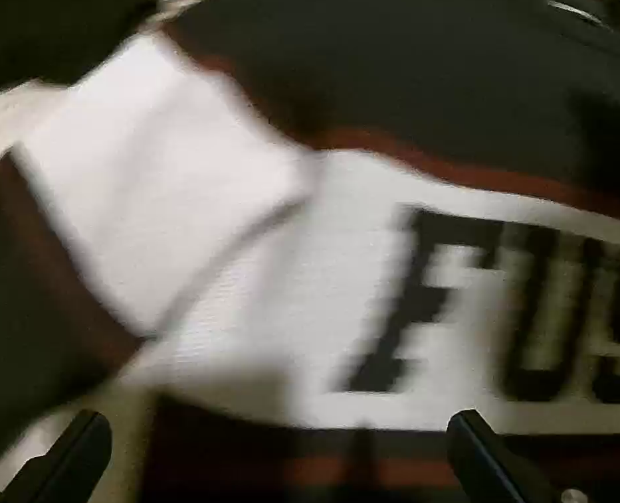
Question: What is the depth value of the shirt at column 246, row 267?
Answer: I'd say 18.9 cm.

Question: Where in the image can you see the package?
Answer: I can't see the package here.

